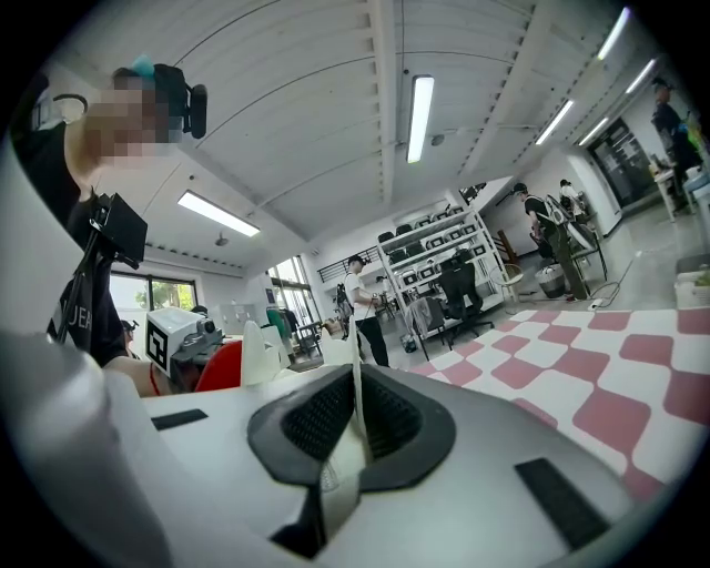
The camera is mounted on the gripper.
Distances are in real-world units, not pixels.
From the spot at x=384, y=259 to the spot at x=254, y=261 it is 3.1m.
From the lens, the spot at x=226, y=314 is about 2.5m away.
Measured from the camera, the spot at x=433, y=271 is 2.8m away.
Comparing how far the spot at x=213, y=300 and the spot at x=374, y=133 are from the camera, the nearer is the spot at x=374, y=133.
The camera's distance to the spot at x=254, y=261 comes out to 3.7m.
